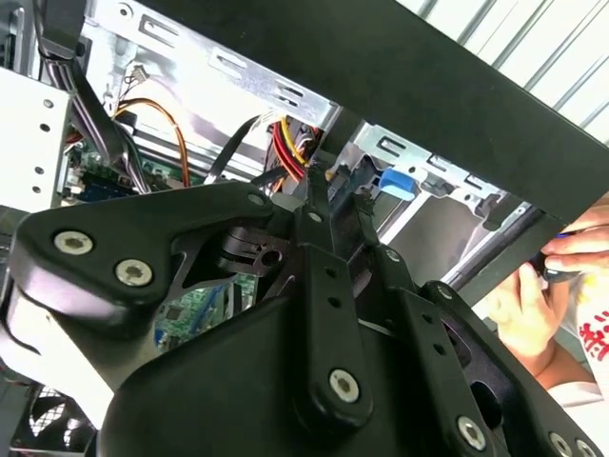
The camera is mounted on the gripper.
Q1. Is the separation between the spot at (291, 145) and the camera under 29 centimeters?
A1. yes

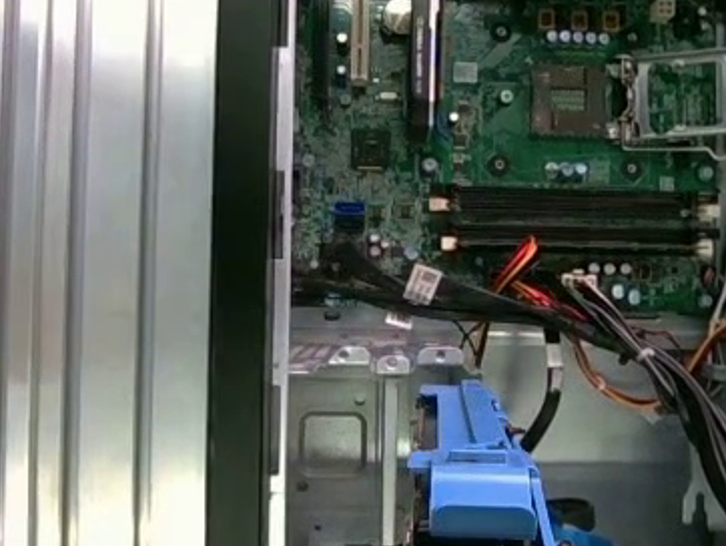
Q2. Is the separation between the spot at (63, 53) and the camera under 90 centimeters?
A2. yes

